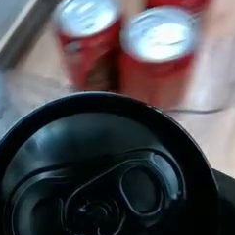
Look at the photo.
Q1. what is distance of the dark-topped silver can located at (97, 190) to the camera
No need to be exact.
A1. about 8 centimeters

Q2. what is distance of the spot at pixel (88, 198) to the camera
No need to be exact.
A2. about 8 centimeters

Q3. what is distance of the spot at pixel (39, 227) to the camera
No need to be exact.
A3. about 7 centimeters

